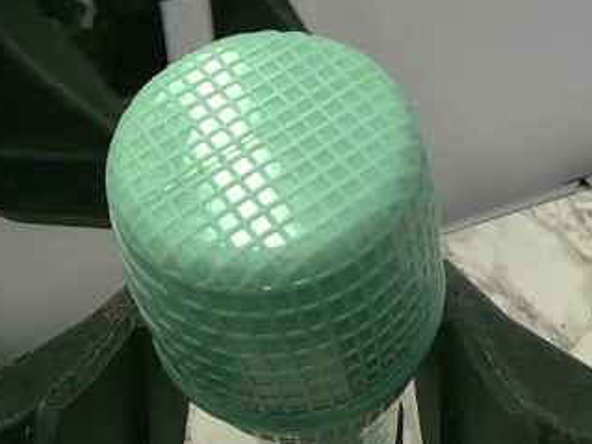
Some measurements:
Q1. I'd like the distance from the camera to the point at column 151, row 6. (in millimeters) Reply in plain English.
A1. From the lens, the point at column 151, row 6 is about 286 mm away.

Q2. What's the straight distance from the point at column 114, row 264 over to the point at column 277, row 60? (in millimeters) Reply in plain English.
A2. The estimated distance from the point at column 277, row 60 to the point at column 114, row 264 is 649 mm.

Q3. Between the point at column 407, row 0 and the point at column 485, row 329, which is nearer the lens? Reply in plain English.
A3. Of the point at column 485, row 329 and the point at column 407, row 0, nearest the camera position is the point at column 485, row 329.

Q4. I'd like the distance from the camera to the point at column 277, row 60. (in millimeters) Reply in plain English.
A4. The camera sees the point at column 277, row 60 at a depth of 87 mm.

